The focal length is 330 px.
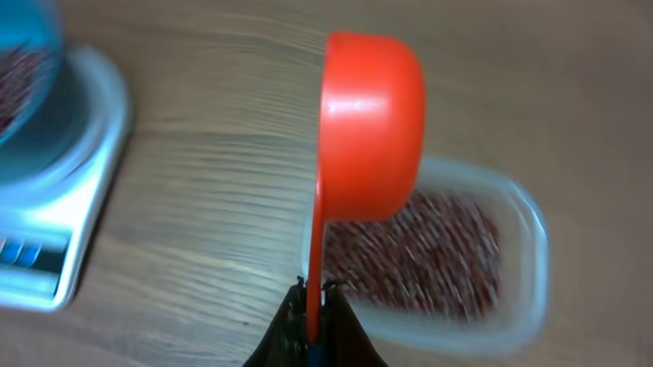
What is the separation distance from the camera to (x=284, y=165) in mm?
302

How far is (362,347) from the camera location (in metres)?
0.06

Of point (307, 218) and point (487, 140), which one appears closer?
point (307, 218)

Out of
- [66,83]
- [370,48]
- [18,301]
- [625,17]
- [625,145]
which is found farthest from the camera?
[625,17]

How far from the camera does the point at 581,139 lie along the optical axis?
1.032 feet

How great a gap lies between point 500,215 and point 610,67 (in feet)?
0.69

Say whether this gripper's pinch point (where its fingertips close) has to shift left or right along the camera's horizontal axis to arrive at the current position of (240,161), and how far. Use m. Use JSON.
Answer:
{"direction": "left", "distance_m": 0.076}

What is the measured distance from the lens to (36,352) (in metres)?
0.26

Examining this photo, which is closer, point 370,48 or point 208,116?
point 370,48

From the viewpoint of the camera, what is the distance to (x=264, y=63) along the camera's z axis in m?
0.33

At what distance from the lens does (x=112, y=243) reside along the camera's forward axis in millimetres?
283

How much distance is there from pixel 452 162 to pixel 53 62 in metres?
0.31

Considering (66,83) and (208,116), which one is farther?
(208,116)

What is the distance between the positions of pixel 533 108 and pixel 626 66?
11.5 centimetres

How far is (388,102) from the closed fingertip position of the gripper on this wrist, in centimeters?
6.1

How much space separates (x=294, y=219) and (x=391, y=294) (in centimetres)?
10.1

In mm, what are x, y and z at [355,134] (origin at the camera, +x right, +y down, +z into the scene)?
(9, -14, 95)

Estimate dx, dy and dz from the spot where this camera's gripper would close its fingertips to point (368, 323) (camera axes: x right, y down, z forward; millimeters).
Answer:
(36, 79, 171)

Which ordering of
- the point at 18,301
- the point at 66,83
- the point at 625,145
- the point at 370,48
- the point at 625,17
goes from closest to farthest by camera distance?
the point at 370,48, the point at 66,83, the point at 18,301, the point at 625,145, the point at 625,17

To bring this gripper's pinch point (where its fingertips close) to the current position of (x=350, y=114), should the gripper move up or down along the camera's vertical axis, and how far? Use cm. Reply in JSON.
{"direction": "up", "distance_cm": 5.4}

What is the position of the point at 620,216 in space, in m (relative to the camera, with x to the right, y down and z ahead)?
(0.268, 0.031, 0.296)

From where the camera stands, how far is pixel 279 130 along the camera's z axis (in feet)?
1.02

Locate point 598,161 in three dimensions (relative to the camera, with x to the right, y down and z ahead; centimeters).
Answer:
(25.9, -1.9, 30.9)

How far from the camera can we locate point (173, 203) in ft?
0.96

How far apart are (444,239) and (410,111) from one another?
0.20 meters

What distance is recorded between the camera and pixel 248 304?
0.895 ft

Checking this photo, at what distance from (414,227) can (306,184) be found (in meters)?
0.10
